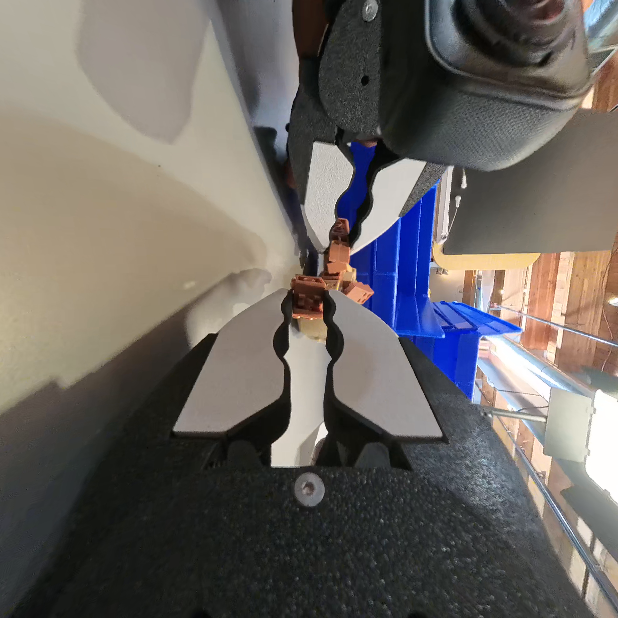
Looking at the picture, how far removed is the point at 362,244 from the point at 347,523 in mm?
185

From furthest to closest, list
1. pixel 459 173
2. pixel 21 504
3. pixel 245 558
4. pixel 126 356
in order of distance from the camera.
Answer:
pixel 459 173 > pixel 126 356 > pixel 21 504 > pixel 245 558

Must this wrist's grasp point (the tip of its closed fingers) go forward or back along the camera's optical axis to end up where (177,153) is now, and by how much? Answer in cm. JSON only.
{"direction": "back", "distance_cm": 4.3}

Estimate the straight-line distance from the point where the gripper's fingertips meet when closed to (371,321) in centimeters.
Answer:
5.0

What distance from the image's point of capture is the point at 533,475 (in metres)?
3.978

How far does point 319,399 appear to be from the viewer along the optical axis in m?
0.302

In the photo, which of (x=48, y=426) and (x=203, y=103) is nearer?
(x=48, y=426)

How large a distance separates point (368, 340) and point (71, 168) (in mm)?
101

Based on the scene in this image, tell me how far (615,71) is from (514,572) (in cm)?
570.0

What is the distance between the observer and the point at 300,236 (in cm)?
22.1

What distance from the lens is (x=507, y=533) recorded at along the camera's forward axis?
48 millimetres

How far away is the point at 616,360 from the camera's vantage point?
3.142 metres

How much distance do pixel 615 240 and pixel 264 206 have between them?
16.837ft

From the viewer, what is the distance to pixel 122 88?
8.0 centimetres

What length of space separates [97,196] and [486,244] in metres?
0.708

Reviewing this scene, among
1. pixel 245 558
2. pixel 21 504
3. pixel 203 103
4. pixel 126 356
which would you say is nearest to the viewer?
pixel 245 558

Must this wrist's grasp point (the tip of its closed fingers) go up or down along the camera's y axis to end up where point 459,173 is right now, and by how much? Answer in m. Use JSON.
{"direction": "up", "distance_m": 0.286}

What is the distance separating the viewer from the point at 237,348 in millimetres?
88

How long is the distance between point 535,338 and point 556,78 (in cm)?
622.4

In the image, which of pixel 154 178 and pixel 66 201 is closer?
pixel 66 201

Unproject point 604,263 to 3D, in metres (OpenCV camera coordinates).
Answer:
(3.889, -0.594, 3.407)

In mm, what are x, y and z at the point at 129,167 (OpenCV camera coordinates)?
(-58, -46, 84)

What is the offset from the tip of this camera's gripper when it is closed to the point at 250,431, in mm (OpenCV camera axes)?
(-14, 40, -78)

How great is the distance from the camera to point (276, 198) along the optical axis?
177 mm

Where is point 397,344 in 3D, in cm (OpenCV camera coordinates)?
(3.2, 1.3, 9.2)

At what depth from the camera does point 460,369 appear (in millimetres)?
340

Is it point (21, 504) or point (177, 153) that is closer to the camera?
point (21, 504)
